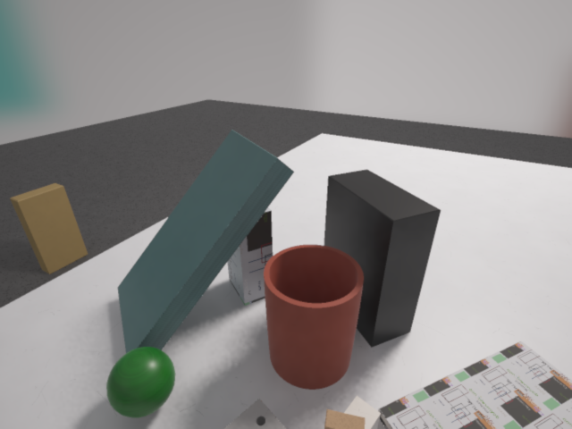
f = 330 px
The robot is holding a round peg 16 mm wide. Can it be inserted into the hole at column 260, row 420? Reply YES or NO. NO
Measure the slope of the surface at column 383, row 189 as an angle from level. 0 deg
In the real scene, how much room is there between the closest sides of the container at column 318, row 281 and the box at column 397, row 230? 19 mm
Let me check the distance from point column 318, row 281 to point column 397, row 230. 111 mm
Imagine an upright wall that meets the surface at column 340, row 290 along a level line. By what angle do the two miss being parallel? 1 deg
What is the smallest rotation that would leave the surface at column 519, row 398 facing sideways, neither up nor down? 90 deg
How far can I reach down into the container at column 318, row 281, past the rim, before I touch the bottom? 104 mm
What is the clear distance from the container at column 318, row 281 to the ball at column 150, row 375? 91 mm
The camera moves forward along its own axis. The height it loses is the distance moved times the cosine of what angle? 61 deg
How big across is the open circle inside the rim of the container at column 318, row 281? 82 mm
